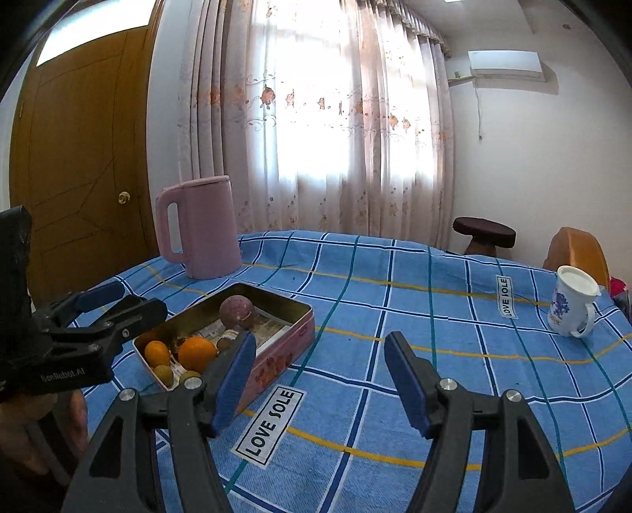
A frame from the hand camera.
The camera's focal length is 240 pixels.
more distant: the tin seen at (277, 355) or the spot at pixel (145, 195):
the spot at pixel (145, 195)
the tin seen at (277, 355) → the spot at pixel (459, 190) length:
2632mm
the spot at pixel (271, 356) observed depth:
240mm
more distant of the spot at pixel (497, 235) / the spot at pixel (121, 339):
the spot at pixel (497, 235)
